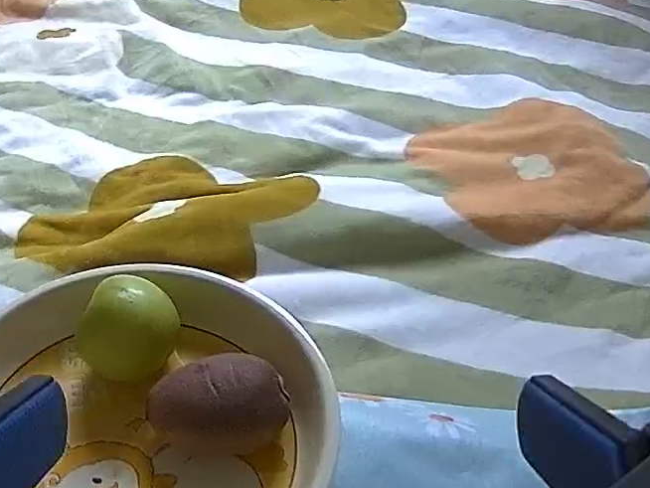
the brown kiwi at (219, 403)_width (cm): 4.6
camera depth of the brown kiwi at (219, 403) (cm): 32.2
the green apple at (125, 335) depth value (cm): 34.9
